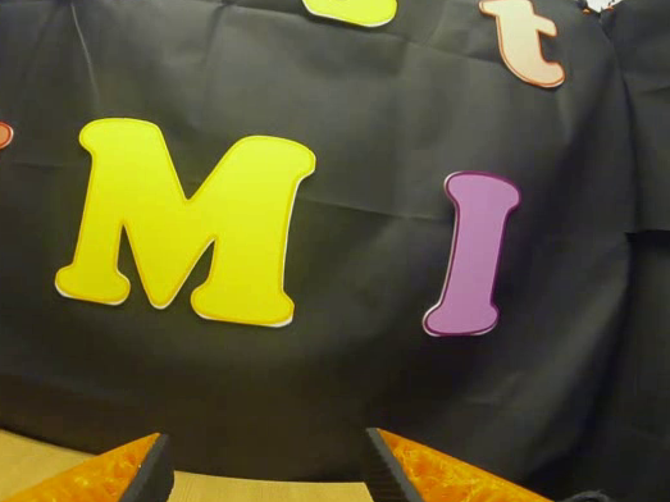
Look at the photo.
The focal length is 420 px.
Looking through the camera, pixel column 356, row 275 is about 60.4 cm away.
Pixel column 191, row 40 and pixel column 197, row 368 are 60.7 cm apart.
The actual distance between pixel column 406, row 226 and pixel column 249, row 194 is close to 24.2 cm.
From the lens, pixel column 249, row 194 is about 56.9 cm away.
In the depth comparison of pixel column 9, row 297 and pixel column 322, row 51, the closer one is pixel column 9, row 297.
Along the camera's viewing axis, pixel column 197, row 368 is 55.9 cm out.
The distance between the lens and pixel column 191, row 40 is 57.4 cm.
